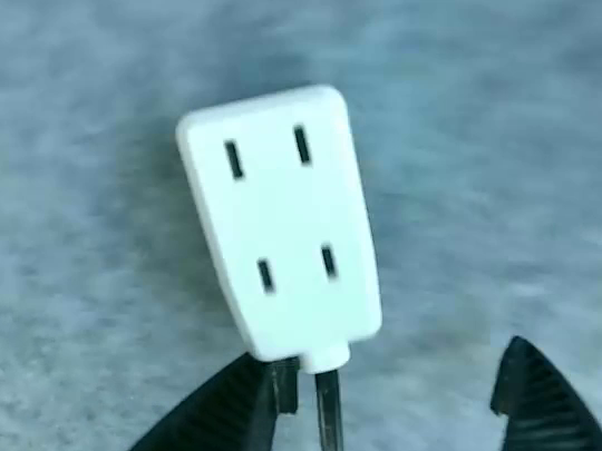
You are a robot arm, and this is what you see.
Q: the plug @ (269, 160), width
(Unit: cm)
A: roughly 3.2 cm
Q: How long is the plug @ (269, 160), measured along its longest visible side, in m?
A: It's 0.058 m long.
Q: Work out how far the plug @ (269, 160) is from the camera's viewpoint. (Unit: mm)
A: Roughly 94 mm from the viewpoint.
